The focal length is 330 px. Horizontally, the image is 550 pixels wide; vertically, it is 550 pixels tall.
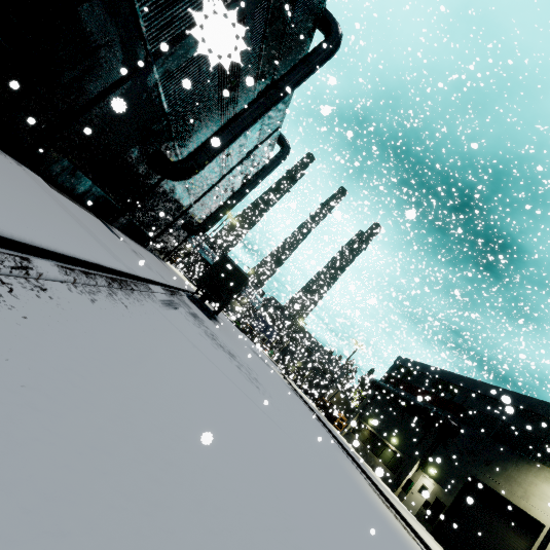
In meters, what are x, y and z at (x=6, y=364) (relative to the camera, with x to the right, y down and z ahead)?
(-1.97, 0.66, 2.50)

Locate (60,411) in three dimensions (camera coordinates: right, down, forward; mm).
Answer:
(-1616, 1027, 2560)

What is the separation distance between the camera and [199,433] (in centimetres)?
448

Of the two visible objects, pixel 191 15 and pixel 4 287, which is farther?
pixel 191 15

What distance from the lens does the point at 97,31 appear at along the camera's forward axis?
8.14 m

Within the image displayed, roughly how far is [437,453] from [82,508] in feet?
94.7

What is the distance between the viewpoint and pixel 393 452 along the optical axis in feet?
93.2

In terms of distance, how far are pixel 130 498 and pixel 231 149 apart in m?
23.2

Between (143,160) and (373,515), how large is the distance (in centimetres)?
1631

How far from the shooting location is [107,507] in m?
2.18

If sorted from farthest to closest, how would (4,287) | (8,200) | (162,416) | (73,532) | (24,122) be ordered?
(24,122) → (8,200) → (162,416) → (4,287) → (73,532)

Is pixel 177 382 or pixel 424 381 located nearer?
pixel 177 382

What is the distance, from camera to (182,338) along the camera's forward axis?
9063 mm

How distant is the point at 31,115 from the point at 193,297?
21392mm

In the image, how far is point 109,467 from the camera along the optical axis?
2.51 meters

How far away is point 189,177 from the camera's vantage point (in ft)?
51.1

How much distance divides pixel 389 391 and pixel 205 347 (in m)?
27.4

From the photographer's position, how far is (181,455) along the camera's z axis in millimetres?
3550

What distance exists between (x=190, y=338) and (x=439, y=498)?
2210 centimetres

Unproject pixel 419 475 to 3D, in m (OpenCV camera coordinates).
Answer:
(10.71, 14.74, 24.54)

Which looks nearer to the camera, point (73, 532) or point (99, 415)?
point (73, 532)

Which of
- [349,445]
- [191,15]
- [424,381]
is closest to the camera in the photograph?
[191,15]

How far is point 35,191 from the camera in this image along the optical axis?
25.0 feet
